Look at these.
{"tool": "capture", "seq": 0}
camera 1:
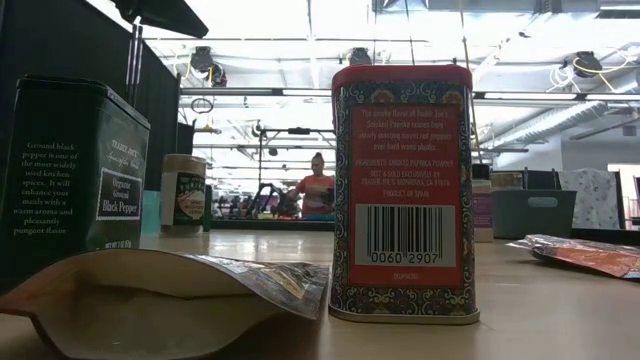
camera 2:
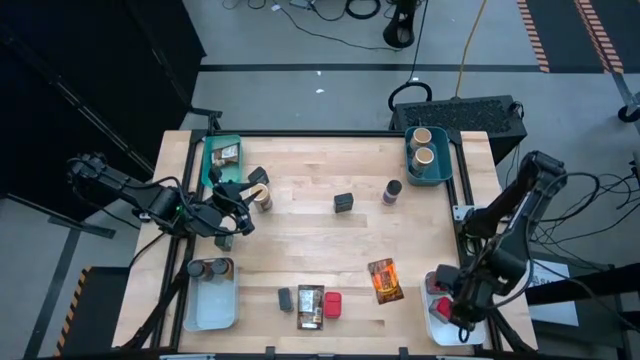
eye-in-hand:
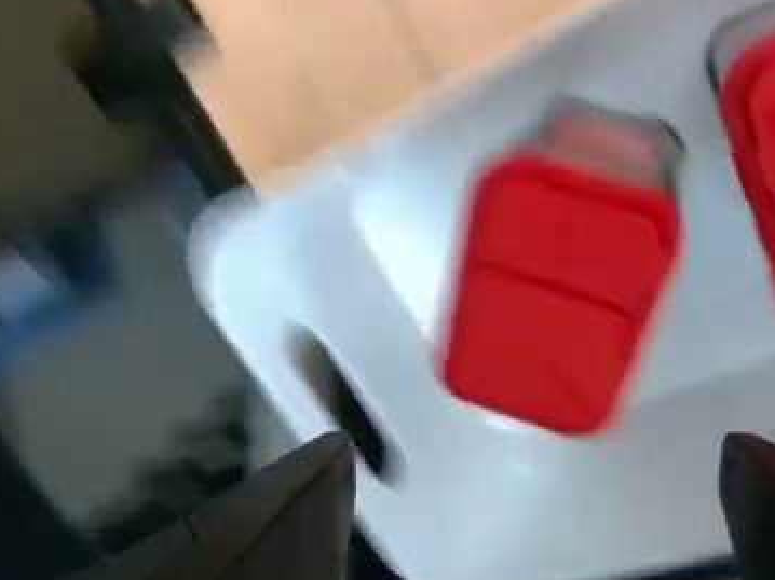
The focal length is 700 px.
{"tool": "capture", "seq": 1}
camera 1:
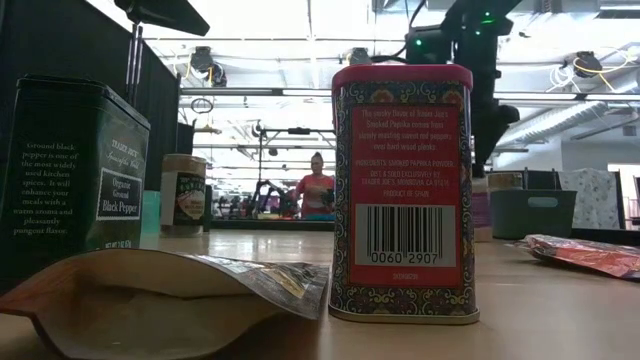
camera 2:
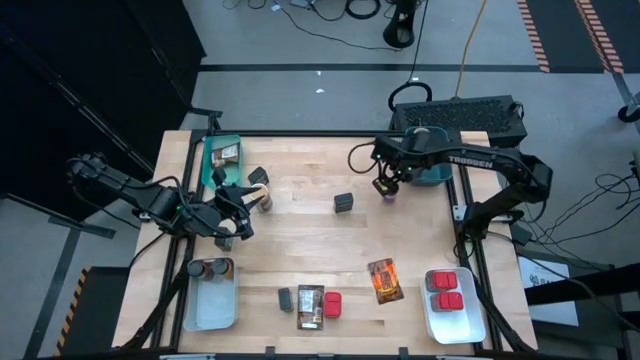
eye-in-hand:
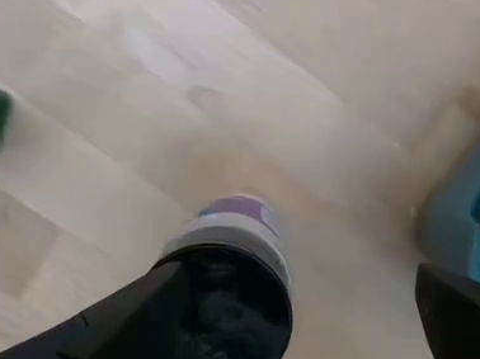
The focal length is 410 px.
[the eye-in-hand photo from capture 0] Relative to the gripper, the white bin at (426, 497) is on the left.
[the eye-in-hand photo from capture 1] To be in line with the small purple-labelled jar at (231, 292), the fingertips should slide 19 millimeters left.
